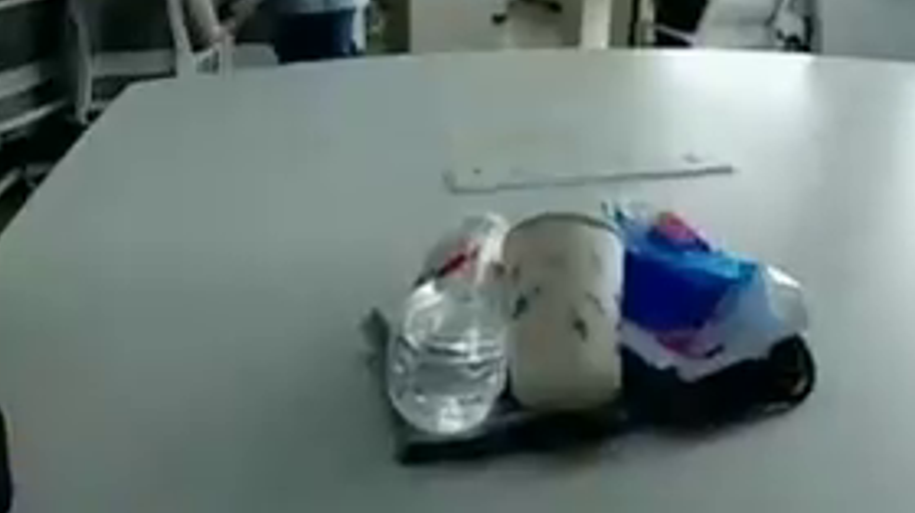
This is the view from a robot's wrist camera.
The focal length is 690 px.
The breadth of the white paper cup is about 2 in.
Judging from the image, the white paper cup is about 4 in long.
As the crow flies, the white paper cup located at (566, 256) to the bottle located at (449, 331) is 3 in.
